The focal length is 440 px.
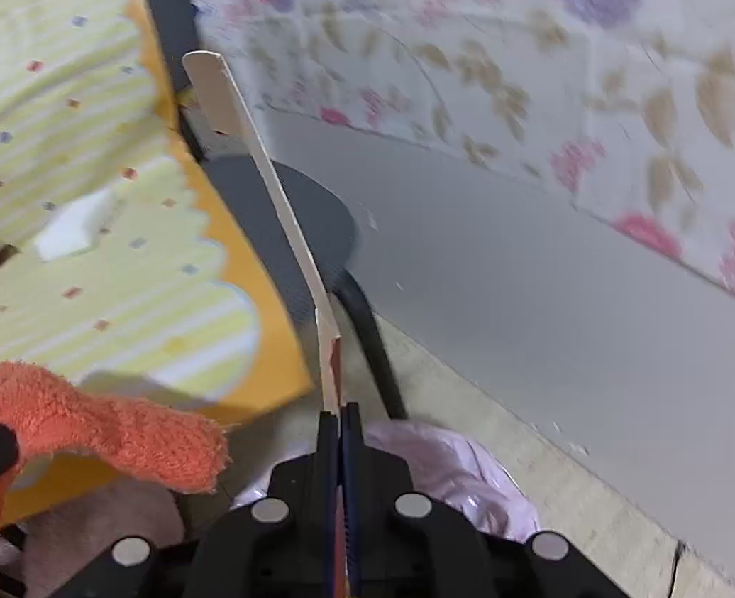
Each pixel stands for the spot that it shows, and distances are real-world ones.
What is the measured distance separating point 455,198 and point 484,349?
0.252m

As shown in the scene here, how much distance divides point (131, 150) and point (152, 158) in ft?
0.106

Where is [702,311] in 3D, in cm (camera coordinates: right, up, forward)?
(33.3, -0.8, 34.1)

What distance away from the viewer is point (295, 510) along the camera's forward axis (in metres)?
0.079

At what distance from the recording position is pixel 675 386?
15.89 inches

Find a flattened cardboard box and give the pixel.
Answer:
(218, 96)

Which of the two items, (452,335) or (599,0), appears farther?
(452,335)

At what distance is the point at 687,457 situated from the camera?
420 mm

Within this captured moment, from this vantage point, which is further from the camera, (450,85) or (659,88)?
(450,85)

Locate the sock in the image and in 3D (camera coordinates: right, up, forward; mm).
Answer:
[105, 428], at (-91, -45, 129)

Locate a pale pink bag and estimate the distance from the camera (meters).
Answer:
(473, 478), 0.363 meters

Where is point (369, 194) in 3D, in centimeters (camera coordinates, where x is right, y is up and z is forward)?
(0.4, 17.1, 70.8)

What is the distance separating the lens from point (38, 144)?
0.408m

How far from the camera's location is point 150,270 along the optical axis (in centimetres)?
32.0

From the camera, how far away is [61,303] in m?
0.309

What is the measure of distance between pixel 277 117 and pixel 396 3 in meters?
0.416

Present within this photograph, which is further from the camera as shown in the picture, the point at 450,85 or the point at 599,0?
the point at 450,85

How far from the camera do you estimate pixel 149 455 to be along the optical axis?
137 mm

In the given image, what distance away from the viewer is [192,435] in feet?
0.496

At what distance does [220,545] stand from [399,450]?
1.179ft
